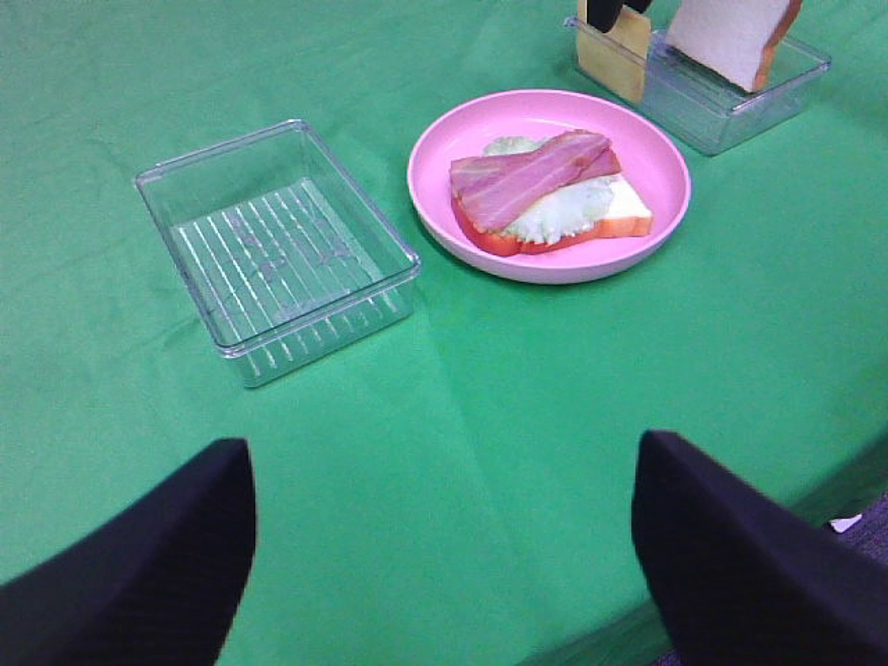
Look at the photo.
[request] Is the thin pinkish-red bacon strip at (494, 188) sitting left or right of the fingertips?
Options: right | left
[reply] right
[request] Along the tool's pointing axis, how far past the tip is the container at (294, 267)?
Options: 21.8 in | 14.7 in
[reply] 14.7 in
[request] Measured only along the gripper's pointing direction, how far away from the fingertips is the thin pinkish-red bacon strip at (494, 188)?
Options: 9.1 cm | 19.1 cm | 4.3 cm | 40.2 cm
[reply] 40.2 cm
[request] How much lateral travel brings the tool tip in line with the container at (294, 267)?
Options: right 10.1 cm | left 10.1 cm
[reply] left 10.1 cm
